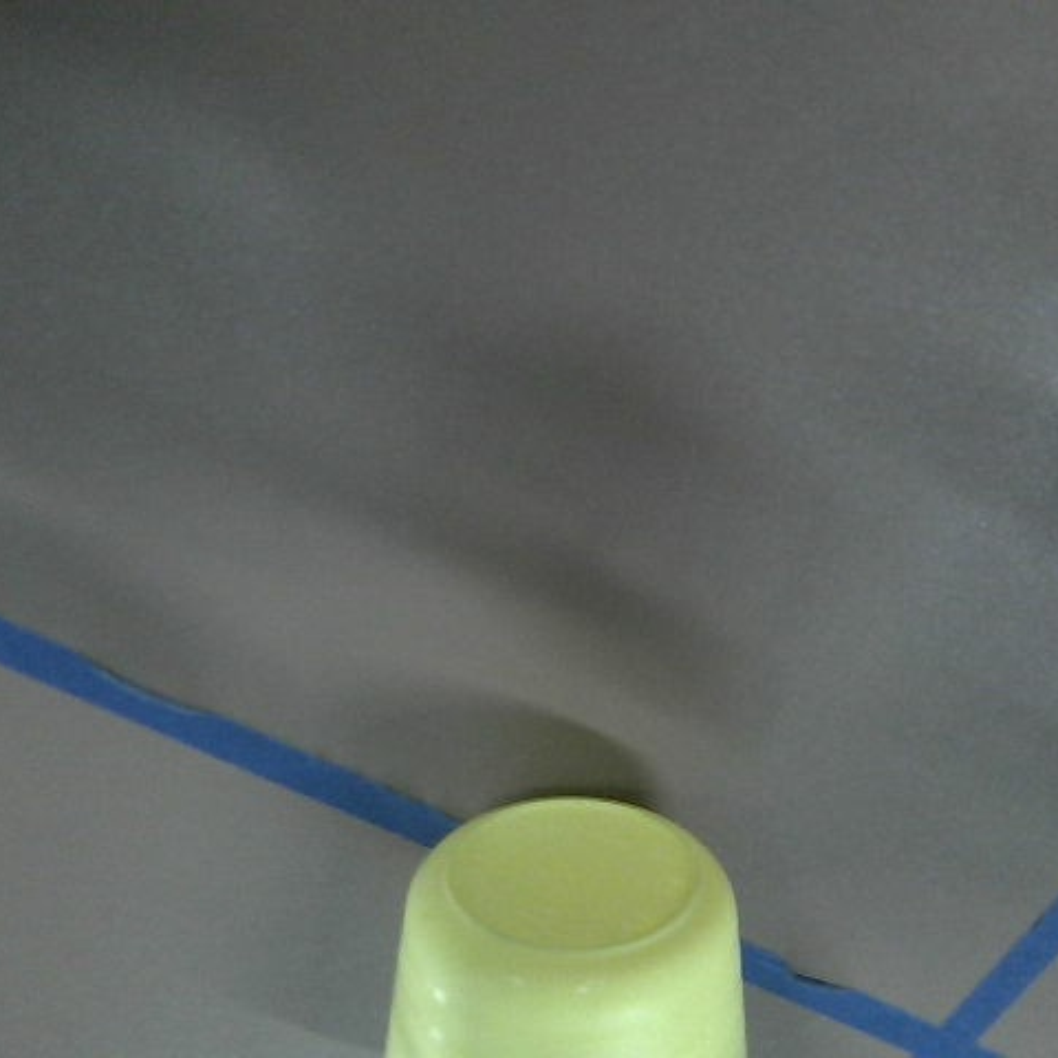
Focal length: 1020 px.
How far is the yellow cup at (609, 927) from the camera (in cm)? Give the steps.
Actual size ≈ 5.6 cm
Opposite edges: (404, 927), (737, 927)
Size in the image = 737 − 404 = 333 px
Distance from the camera = focal length × actual size ÷ size in the image = 1020 × 5.6 ÷ 333 = 17.2 cm
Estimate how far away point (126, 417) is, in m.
0.17
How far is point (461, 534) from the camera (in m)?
0.18
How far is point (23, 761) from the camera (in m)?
0.20
